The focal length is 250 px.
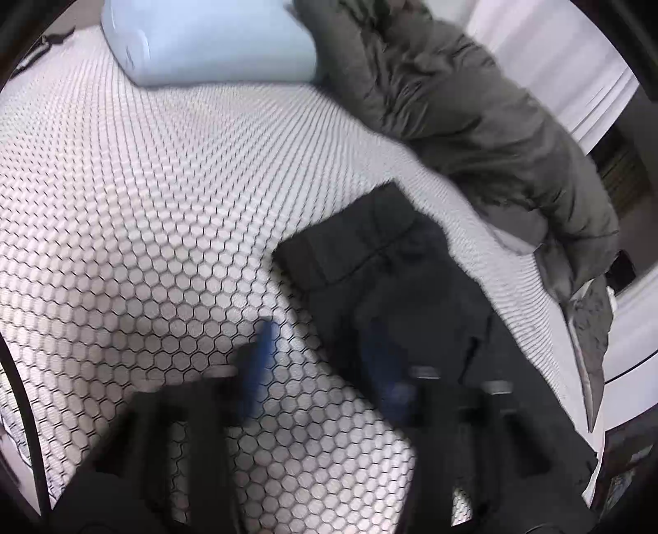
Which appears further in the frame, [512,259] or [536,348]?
[512,259]

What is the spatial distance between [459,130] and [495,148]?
3.57 inches

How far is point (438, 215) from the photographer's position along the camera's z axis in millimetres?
353

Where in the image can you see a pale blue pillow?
(206, 41)

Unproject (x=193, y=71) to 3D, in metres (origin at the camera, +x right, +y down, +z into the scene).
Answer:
(-0.178, -0.256, 0.234)

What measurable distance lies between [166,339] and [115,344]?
0.100 ft

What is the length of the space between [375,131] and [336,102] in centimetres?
9.4

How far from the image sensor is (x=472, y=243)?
367 mm

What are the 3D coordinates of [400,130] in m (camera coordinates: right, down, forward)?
(0.142, -0.256, 0.430)

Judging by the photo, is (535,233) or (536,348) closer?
(536,348)

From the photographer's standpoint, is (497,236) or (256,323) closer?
(256,323)

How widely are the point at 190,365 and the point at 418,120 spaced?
50.7cm

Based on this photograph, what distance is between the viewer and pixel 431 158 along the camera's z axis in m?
0.450

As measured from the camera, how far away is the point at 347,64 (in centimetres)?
37.8

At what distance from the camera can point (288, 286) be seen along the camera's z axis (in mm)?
165

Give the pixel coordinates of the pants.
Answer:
(391,279)

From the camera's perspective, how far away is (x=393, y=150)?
40.7 centimetres

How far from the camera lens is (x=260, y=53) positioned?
30.0 cm

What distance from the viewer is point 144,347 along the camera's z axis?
10.0cm
